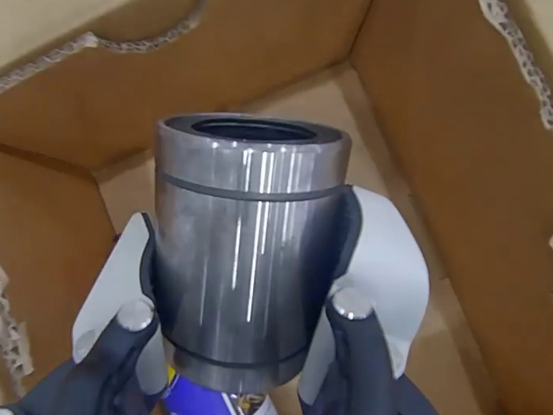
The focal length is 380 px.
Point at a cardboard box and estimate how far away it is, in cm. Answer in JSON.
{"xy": [448, 130], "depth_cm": 19.7}
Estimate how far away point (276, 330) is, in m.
0.096
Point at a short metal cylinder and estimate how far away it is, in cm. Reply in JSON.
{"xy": [250, 243], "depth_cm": 8.4}
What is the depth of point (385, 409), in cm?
6.7
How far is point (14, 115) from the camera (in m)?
0.181
